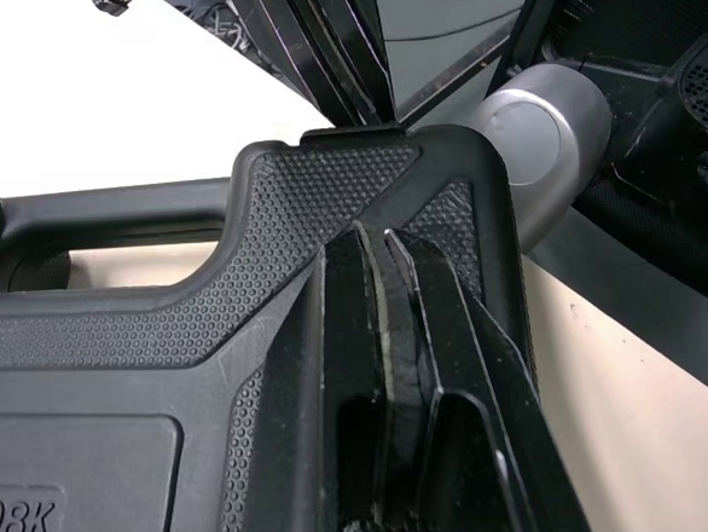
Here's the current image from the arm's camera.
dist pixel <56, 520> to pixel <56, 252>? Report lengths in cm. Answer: ~9.9 cm
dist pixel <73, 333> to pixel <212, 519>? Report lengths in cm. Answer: ~5.5 cm
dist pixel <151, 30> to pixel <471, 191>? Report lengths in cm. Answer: ~26.6 cm
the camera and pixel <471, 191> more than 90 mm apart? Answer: yes
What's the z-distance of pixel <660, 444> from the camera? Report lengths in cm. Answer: ~13.0 cm
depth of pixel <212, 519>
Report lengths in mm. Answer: ~85 mm
